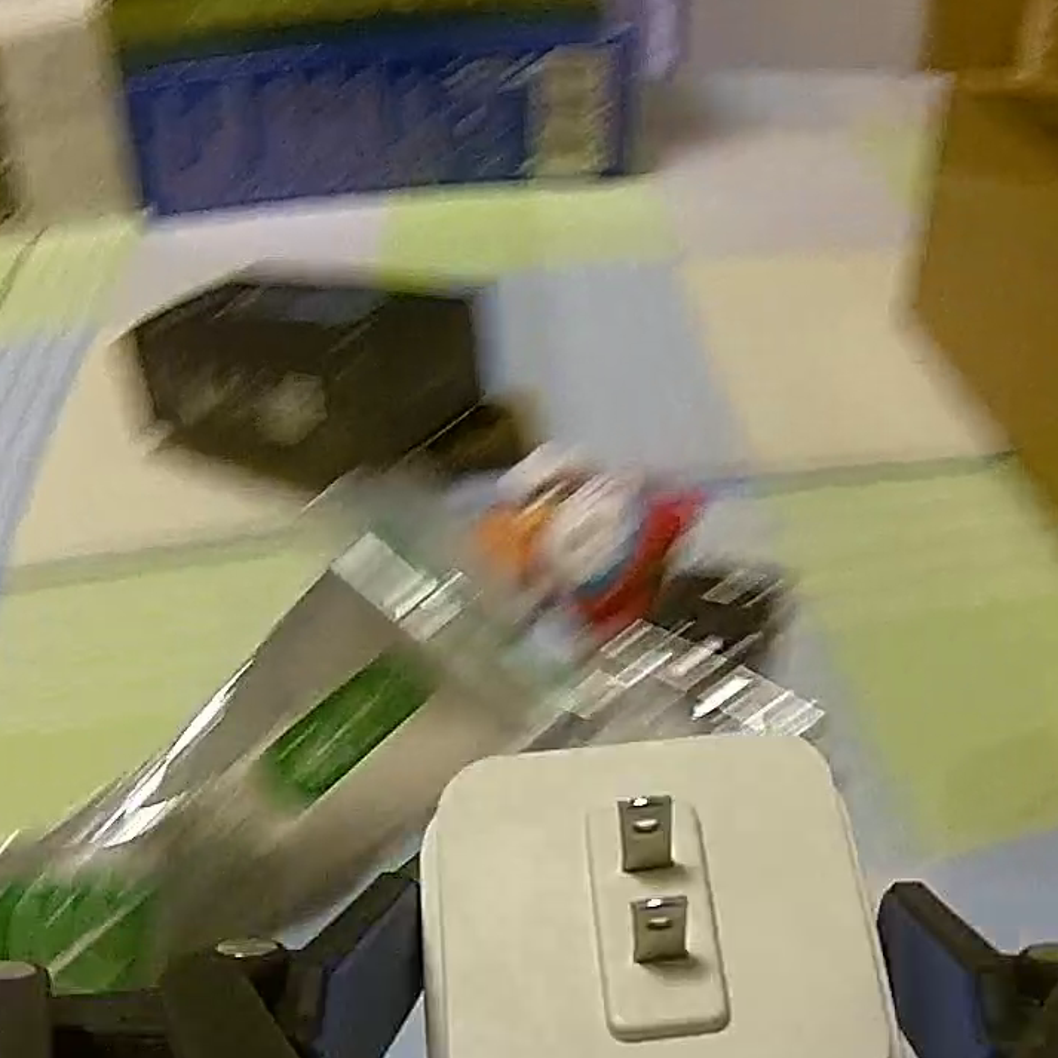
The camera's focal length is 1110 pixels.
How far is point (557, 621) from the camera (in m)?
0.35
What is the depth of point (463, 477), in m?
0.40
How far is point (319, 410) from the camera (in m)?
0.35
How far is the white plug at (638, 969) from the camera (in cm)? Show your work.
Physical size: about 5.3 cm
Edges: (426, 990), (875, 947)
Size in pixels = sqrt((875 - 426)^2 + (990 - 947)^2) = 451 px
Depth = focal length * physical size / size in pixels = 1110 * 5.3 / 451 = 13.0 cm
